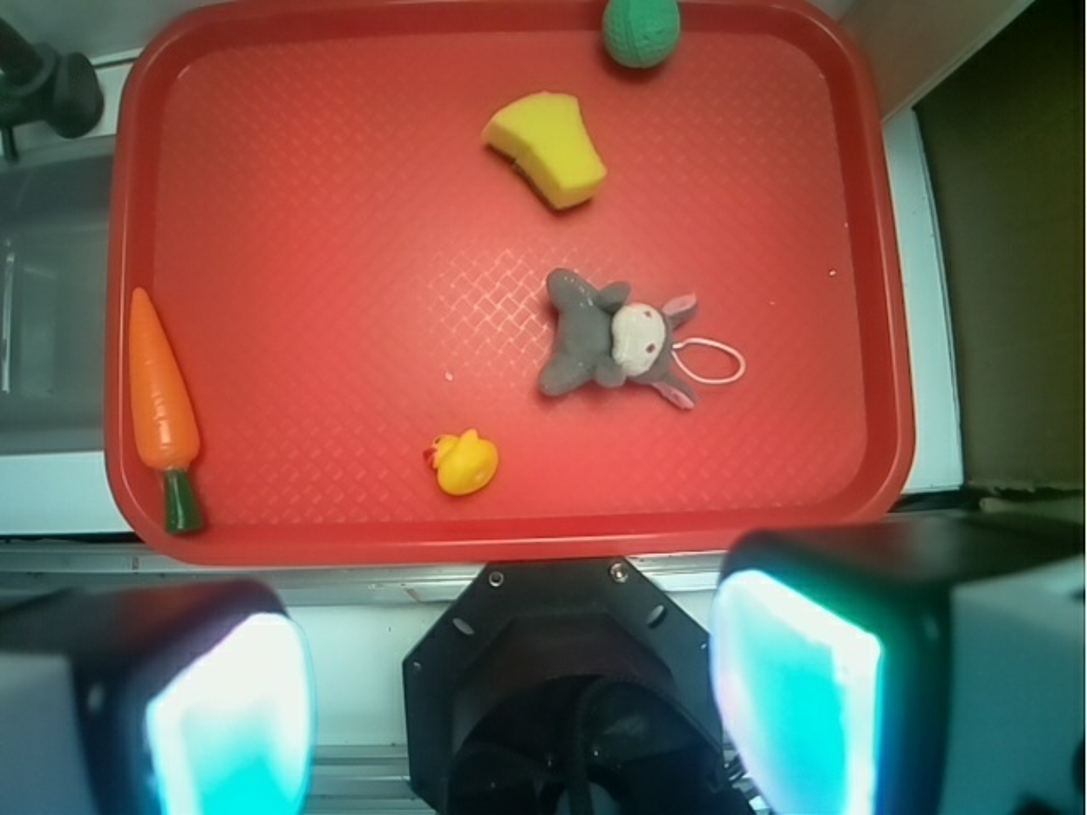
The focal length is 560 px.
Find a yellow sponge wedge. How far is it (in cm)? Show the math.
Location: (547, 151)
Opposite edges: (511, 102), (599, 187)
Size in the image = sqrt((599 - 511)^2 + (187 - 102)^2) = 122 px
True size: about 6.1 cm
Depth = focal length * true size / size in the image = 560 * 6.1 / 122 = 28.0 cm
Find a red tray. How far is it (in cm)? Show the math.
Location: (308, 255)
Opposite edges: (109, 283), (899, 283)
Size in the image = 899 - 109 = 790 px
True size: about 40.9 cm
Depth = focal length * true size / size in the image = 560 * 40.9 / 790 = 29.0 cm
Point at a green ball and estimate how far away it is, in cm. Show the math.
Location: (641, 28)
Opposite edges: (603, 34), (680, 34)
Size in the image = 680 - 603 = 77 px
True size: about 3.9 cm
Depth = focal length * true size / size in the image = 560 * 3.9 / 77 = 28.4 cm
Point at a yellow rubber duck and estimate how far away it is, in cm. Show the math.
Location: (462, 460)
Opposite edges: (435, 472), (496, 451)
Size in the image = sqrt((496 - 435)^2 + (472 - 451)^2) = 65 px
True size: about 3.1 cm
Depth = focal length * true size / size in the image = 560 * 3.1 / 65 = 26.7 cm
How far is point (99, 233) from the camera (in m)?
0.296
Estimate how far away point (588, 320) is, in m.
0.261
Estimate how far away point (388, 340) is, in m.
0.290
